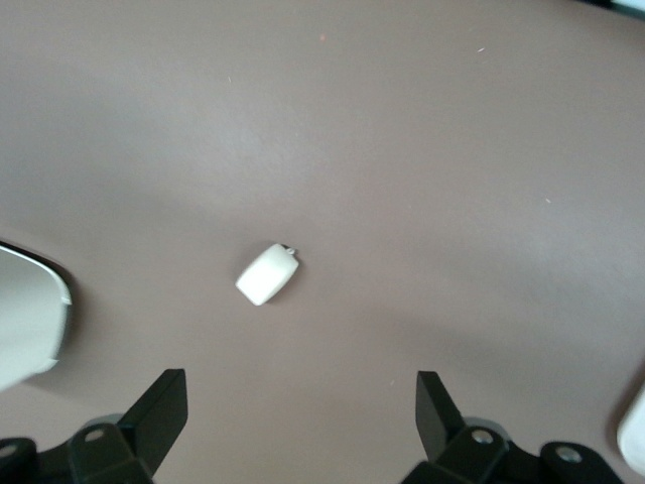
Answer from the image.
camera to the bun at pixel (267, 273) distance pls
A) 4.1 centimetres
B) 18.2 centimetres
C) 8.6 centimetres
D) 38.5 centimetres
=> D
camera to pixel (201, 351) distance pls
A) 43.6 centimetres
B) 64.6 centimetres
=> A
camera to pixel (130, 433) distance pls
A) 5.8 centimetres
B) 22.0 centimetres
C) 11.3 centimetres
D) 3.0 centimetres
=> C
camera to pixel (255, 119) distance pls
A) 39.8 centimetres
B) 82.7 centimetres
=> A
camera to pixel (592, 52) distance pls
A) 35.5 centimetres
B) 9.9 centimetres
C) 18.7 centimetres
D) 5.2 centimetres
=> A
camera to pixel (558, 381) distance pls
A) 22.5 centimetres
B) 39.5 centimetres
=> B
